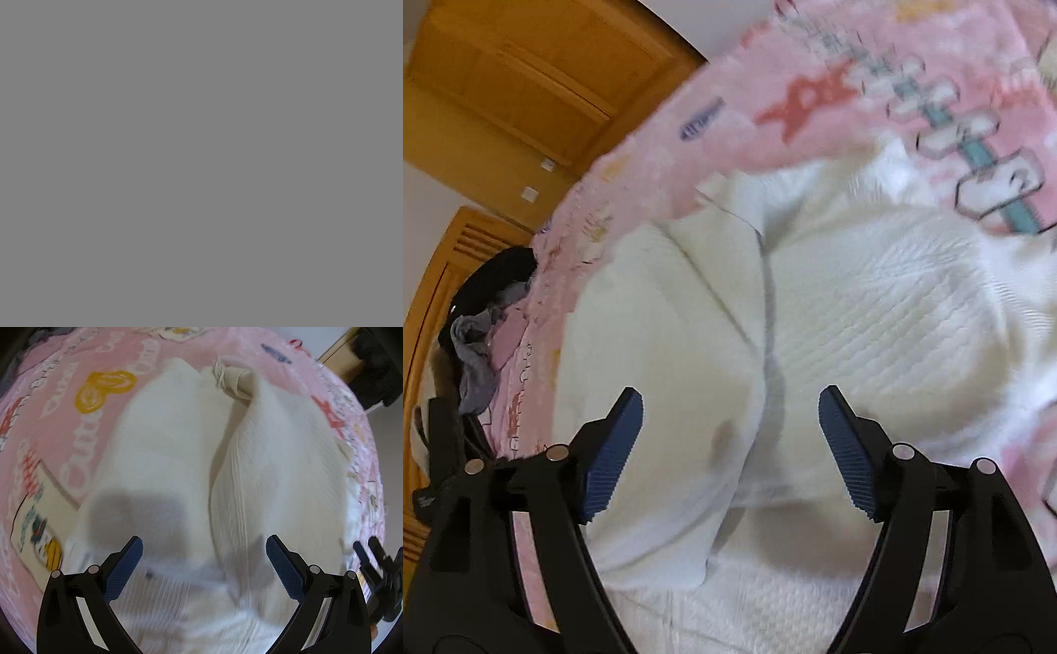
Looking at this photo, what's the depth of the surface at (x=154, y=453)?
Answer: Around 14.0cm
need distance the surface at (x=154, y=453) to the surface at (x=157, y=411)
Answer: Around 4.9cm
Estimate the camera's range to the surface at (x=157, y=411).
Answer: Around 14.3cm
